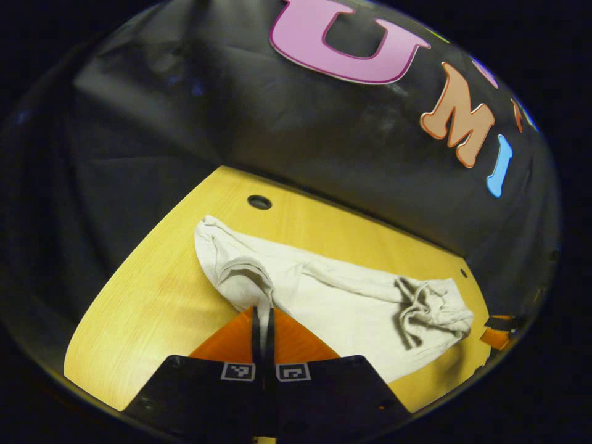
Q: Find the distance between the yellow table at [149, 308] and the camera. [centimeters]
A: 15.9 cm
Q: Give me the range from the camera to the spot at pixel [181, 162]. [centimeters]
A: 39.9 cm
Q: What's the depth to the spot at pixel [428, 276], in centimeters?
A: 42.7 cm
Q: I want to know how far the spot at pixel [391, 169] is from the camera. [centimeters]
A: 44.1 cm
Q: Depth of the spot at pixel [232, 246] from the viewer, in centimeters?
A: 25.2 cm
